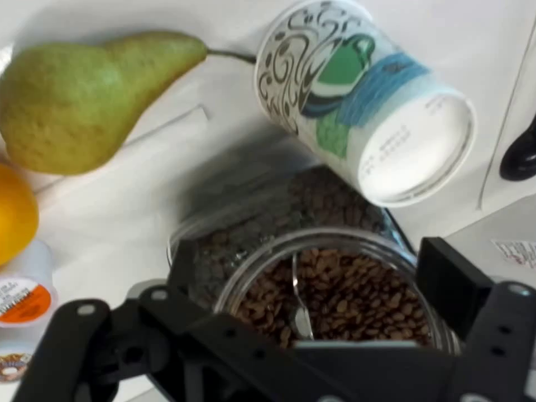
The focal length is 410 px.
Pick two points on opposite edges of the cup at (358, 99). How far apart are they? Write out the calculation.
True size ≈ 13.4 cm
Edge pixels: (272, 24), (449, 179)
Apparent size = √((449 - 272)² + (179 - 24)²) = 235 px
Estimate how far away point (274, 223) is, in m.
0.241
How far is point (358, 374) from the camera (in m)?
0.087
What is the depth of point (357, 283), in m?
0.272
